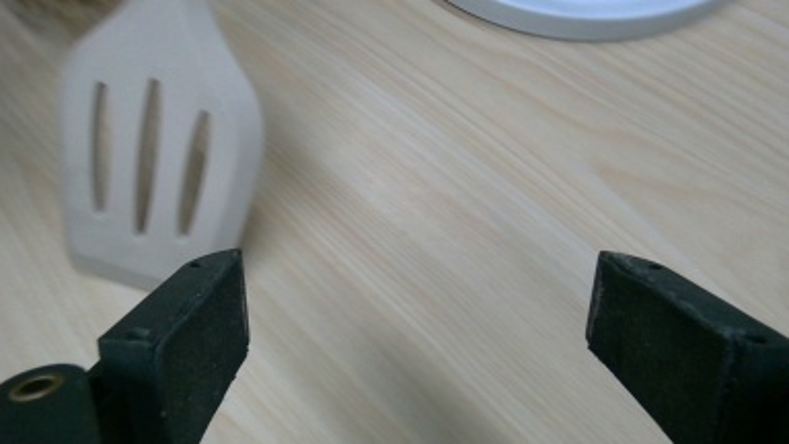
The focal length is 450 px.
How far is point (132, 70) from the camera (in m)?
0.151
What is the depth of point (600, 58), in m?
0.209
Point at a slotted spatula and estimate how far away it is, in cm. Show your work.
Pixel: (194, 128)
Edges: (62, 144), (261, 144)
Size in the image = 261 - 62 = 199 px
Real size ~ 7.4 cm
Depth = focal length * real size / size in the image = 450 * 7.4 / 199 = 16.7 cm
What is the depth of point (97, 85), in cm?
15.5
